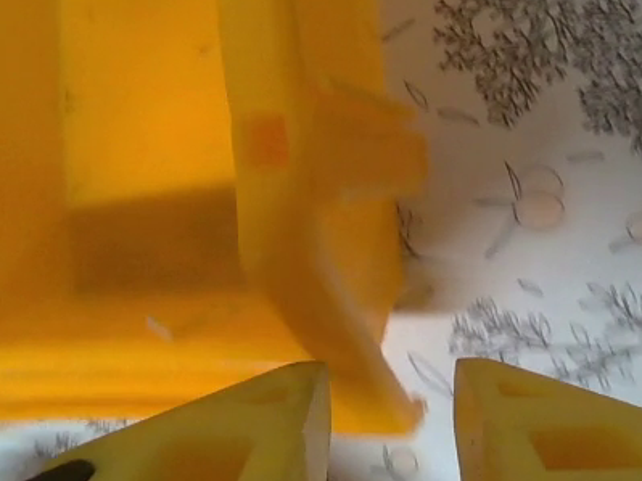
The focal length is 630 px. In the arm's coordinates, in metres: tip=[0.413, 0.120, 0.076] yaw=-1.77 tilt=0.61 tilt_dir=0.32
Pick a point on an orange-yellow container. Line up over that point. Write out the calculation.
Orange-yellow container: pixel (142, 153)
Where the gripper would land: (471, 317)
Error right in the picture ≈ -0.090 m
Error up in the picture ≈ 0.043 m
Picture right, in the arm's axes = (cos(yaw), sin(yaw)) = (cos(-1.77), sin(-1.77)) = (-0.198, -0.980)
Picture up, in the arm's axes = (-sin(yaw), cos(yaw)) = (0.980, -0.198)
Move = error right × picture right + error up × picture up = -0.090 × (-0.198, -0.980) + 0.043 × (0.980, -0.198) = (0.060, 0.080) m
Goal = tip + move = (0.413, 0.120) + (0.060, 0.080) = (0.473, 0.200) m
Length of the move = √(0.060² + 0.080²) = 0.100 m
Lined up before moving (within 0.02 m)? 0.100 ≥ 0.02, so no
